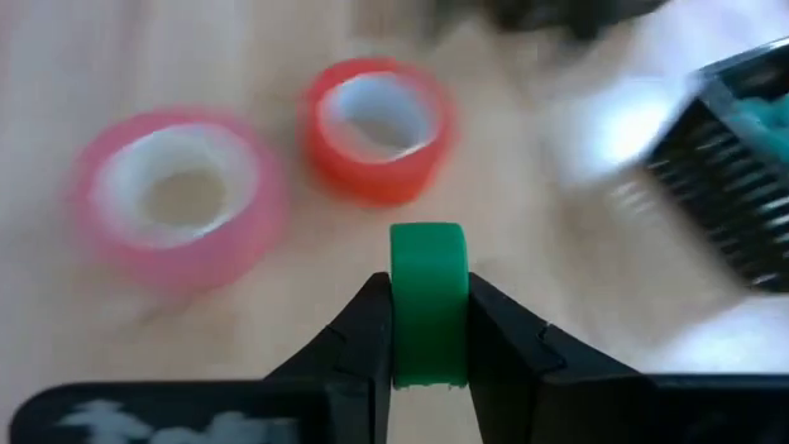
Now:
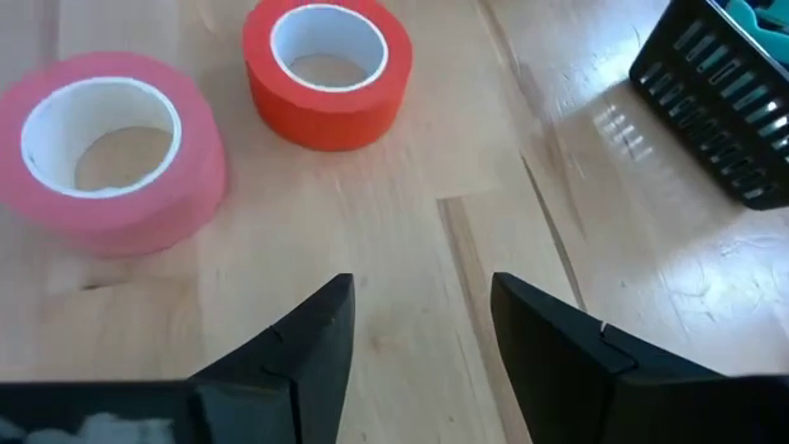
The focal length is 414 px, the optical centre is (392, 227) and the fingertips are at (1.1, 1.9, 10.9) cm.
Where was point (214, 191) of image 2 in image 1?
[266, 236]
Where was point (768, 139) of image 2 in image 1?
[770, 233]
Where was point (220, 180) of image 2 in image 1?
[272, 226]
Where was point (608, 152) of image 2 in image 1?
[623, 227]
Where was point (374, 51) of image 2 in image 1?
[421, 123]
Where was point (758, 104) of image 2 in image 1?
[763, 200]
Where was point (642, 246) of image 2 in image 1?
[656, 318]
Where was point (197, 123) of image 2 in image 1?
[257, 176]
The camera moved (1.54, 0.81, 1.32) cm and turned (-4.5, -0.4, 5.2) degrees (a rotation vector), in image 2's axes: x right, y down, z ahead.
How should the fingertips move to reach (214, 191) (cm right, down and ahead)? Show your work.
In image 1: (266, 236)
Lens distortion: small
Without the rotation = (266, 236) rotated by (4.5, 0.4, -5.2) degrees = (269, 215)
Shift in x = 269 - 214 = 55 px
Pixels from centre = 269 - 392 = -123 px
Depth = (focal length * move right - pixels from centre * move ahead) / shift = (414 * 1.54 - (-123) * 1.32) / 55 = (637.56 - (-162.36)) / 55 = 799.92 / 55 = 14.5 cm
Right of the camera = (x - centre x) * depth / focal length = (214 - 392) * 14.5 / 414 = -6.2 cm
Down from the camera = (y - centre y) * depth / focal length = (191 - 227) * 14.5 / 414 = -1.3 cm
From the fingertips = (right, down, depth) - fingertips = (-6.2, -1.3, 14.5) - (1.1, 1.9, 10.9) = (-7.3, -3.2, 3.6) cm
Between the fingers? no
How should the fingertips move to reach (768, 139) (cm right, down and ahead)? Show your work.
In image 1: (770, 233)
Lens distortion: small
Without the rotation = (770, 233) rotated by (4.5, 0.4, -5.2) degrees = (775, 166)
Shift in y = 166 - 139 = 27 px
Pixels from centre = 166 - 227 = -61 px
Depth = (focal length * move down - pixels from centre * move ahead) / shift = (414 * 0.81 - (-61) * 1.32) / 27 = (335.34 - (-80.52)) / 27 = 415.86 / 27 = 15.4 cm
Right of the camera: about 14.2 cm
Down from the camera: about -3.3 cm
From the fingertips = (right, down, depth) - fingertips = (14.2, -3.3, 15.4) - (1.1, 1.9, 10.9) = (13.1, -5.2, 4.5) cm
Between the fingers? no
